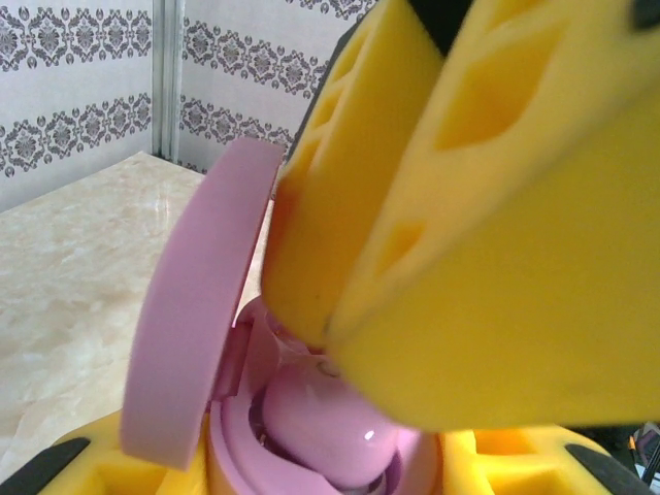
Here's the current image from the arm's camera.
Between the pink case at (235, 456) and the spot at pixel (206, 166), the nearer to the camera turns out to be the pink case at (235, 456).
Of the pink earbud at (321, 427) and the spot at pixel (423, 232), the one nearer the lens is the spot at pixel (423, 232).
In the comparison between the spot at pixel (353, 48) and the spot at pixel (97, 221), the closer to the camera is the spot at pixel (353, 48).
The distance from the camera to the spot at pixel (158, 139) is 0.802 meters.
Measured in 3D, the distance from the pink case at (235, 456) to the pink earbud at (321, 427) is 0.016 meters.
